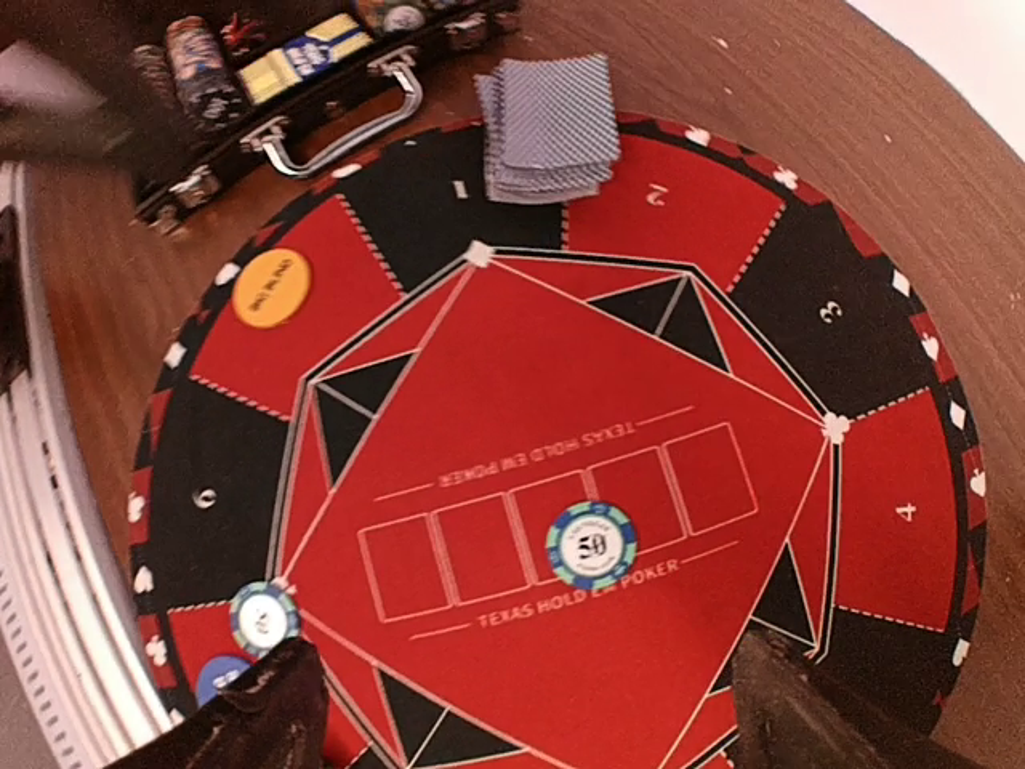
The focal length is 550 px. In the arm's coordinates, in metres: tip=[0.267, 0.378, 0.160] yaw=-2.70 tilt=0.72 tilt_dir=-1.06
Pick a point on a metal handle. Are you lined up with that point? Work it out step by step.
Metal handle: at (265, 140)
Spot straight below the gripper: (547, 600)
Error right in the picture ≈ -0.167 m
Error up in the picture ≈ 0.259 m
Picture right, in the arm's axes = (cos(yaw), sin(yaw)) = (cos(-2.70), sin(-2.70)) = (-0.904, -0.427)
Picture up, in the arm's axes = (-sin(yaw), cos(yaw)) = (0.427, -0.904)
Move = error right · picture right + error up · picture up = -0.167 · (-0.904, -0.427) + 0.259 · (0.427, -0.904) = (0.262, -0.163) m
Goal = tip + move = (0.267, 0.378) + (0.262, -0.163) = (0.529, 0.215) m
Distance to move = √(0.262² + (-0.163)²) = 0.309 m
Lined up (within 0.02 m)? 0.309 ≥ 0.02, so no
